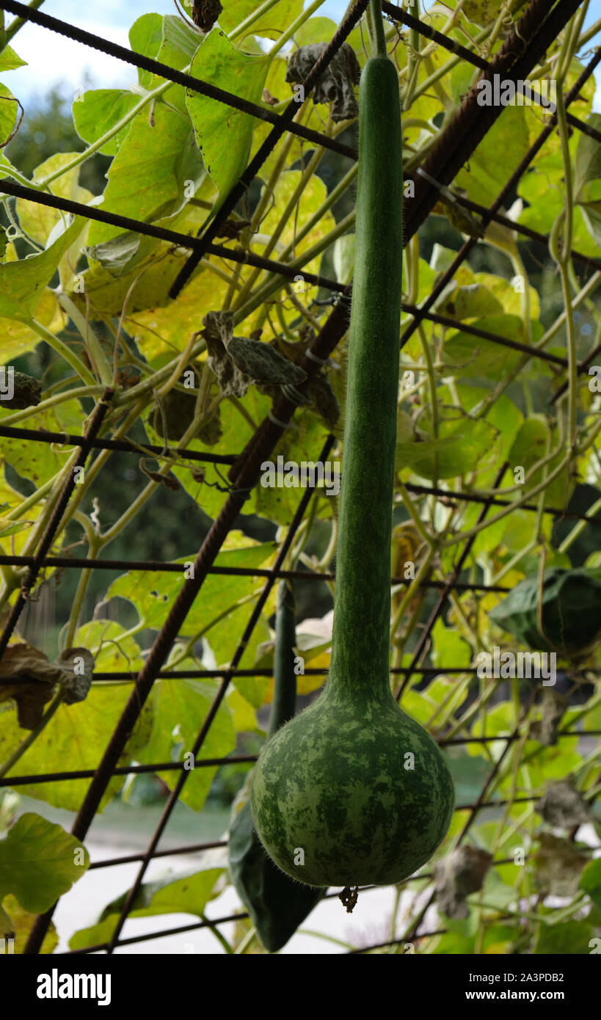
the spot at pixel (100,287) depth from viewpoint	1.11 m
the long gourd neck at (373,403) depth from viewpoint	0.73 m
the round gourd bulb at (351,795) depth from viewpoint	0.72 m
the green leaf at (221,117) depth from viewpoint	0.90 m
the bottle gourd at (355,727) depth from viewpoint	0.75 m
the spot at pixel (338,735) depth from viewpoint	0.75 m
